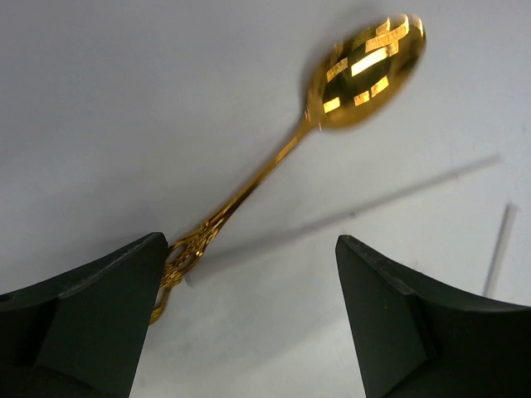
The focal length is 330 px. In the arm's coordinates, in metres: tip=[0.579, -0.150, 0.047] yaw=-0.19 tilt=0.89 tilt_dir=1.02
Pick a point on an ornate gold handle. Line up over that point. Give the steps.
Ornate gold handle: pixel (187, 250)
Where the gripper would land: (239, 236)
Offset right in the image ≈ -0.026 m
Offset up in the image ≈ -0.005 m
Image right, in the arm's axes = (cos(yaw), sin(yaw)) = (cos(-0.19), sin(-0.19)) = (0.982, -0.189)
Image up, in the arm's axes = (-sin(yaw), cos(yaw)) = (0.189, 0.982)
Move = offset right × image right + offset up × image up = -0.026 × (0.982, -0.189) + (-0.005) × (0.189, 0.982) = (-0.026, 0.000) m
New position = tip + move = (0.579, -0.150) + (-0.026, 0.000) = (0.553, -0.150) m
Length of the move = √((-0.026)² + 0.000²) = 0.026 m
Lined up already (within 0.02 m)? 0.026 ≥ 0.02, so no
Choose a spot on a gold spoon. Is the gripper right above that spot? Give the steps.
Gold spoon: pixel (366, 68)
Where the gripper would land: (239, 236)
Offset right in the image ≈ 0.056 m
Offset up in the image ≈ 0.082 m
Image right, in the arm's axes = (cos(yaw), sin(yaw)) = (cos(-0.19), sin(-0.19)) = (0.982, -0.189)
Image up, in the arm's axes = (-sin(yaw), cos(yaw)) = (0.189, 0.982)
Move = offset right × image right + offset up × image up = 0.056 × (0.982, -0.189) + 0.082 × (0.189, 0.982) = (0.070, 0.070) m
New position = tip + move = (0.579, -0.150) + (0.070, 0.070) = (0.649, -0.080) m
Length of the move = √(0.070² + 0.070²) = 0.099 m
Lined up (within 0.02 m)? 0.099 ≥ 0.02, so no
